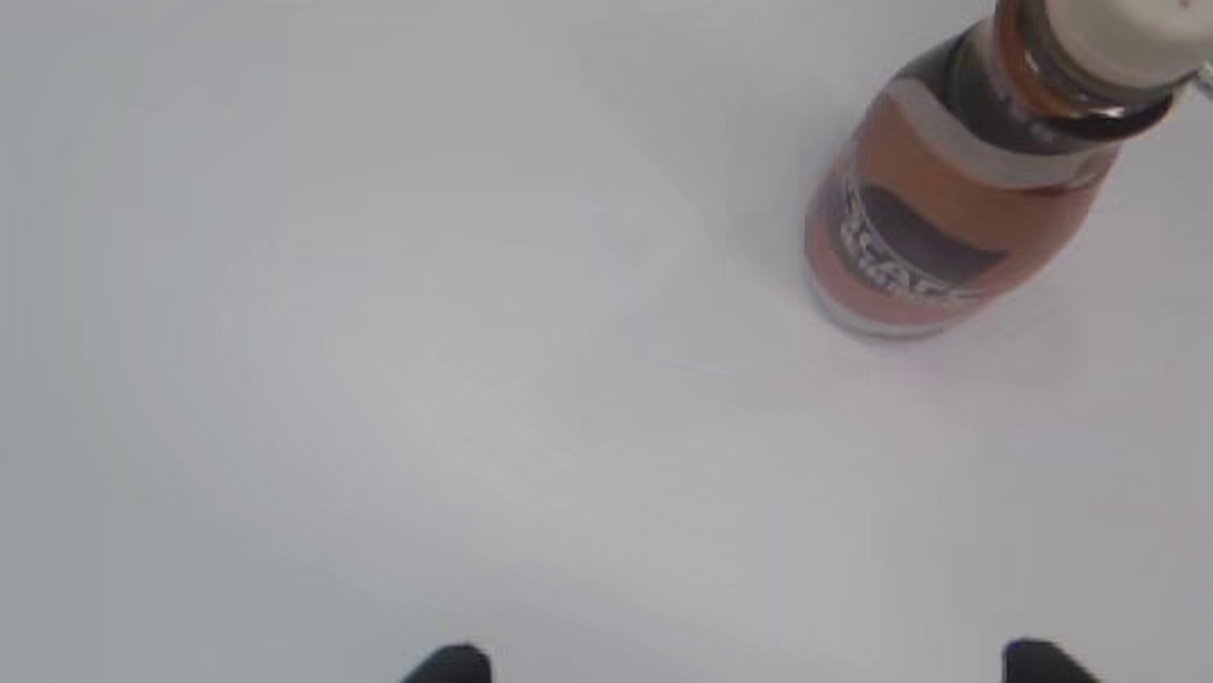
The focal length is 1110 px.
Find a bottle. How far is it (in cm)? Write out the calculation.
Location: (969, 173)
Endpoints: (947, 43), (1107, 169)
Size in pixels = √((1107 - 947)² + (169 - 43)²) = 204 px
Physical size ≈ 4.1 cm
Distance from the camera = focal length × physical size / size in pixels = 1110 × 4.1 / 204 = 22.3 cm
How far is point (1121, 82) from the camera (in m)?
0.188
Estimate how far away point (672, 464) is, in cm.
31.1
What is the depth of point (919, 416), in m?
0.323
